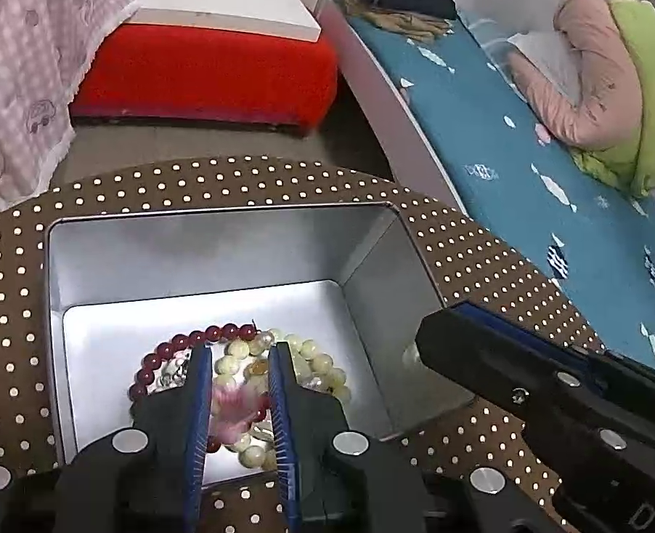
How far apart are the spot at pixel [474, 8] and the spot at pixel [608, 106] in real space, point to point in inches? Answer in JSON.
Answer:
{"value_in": 28.9}
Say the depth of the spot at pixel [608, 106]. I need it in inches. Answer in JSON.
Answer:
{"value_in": 43.6}
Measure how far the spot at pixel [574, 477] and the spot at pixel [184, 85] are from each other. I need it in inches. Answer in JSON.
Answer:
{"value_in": 48.3}
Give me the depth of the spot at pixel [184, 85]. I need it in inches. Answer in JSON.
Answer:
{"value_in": 43.2}
